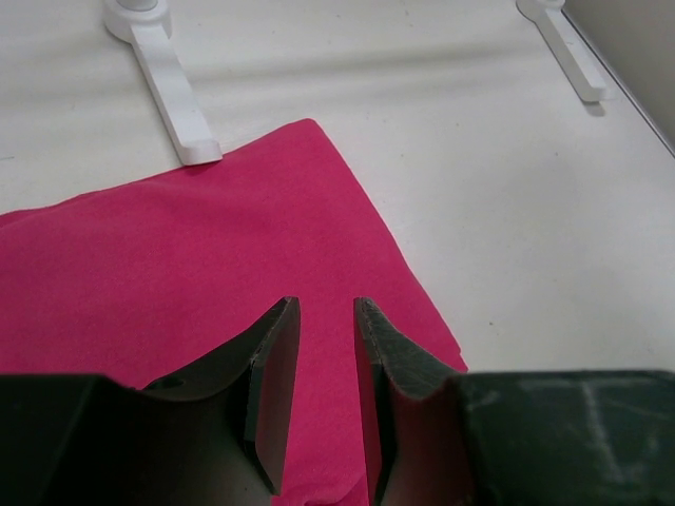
How far into the scene is the surface at <255, 54>, counting from the camera? Use a full sentence.
=> The distance between the lens and the surface at <255, 54> is 42.1 cm.
Depth of the surface at <24, 172> from the viewer? Use a full sentence.
=> In this image, the depth of the surface at <24, 172> is roughly 31.5 cm.
Work out which of the surface at <417, 54> and the surface at <155, 168> is closer to the camera. Use a full sentence.
=> Between the surface at <417, 54> and the surface at <155, 168>, the one more in the foreground is the surface at <155, 168>.
For this image, determine the depth of the surface at <548, 211>. Use a full sentence.
=> Looking through the camera, the surface at <548, 211> is about 42.8 cm away.
Tell me the distance from the viewpoint to the surface at <522, 83>. Use a full sentence.
=> From where the picture was taken, the surface at <522, 83> is about 50.5 cm away.
What's the range from the camera to the surface at <557, 359>? Use a full sentence.
=> The range from the camera to the surface at <557, 359> is 35.8 cm.
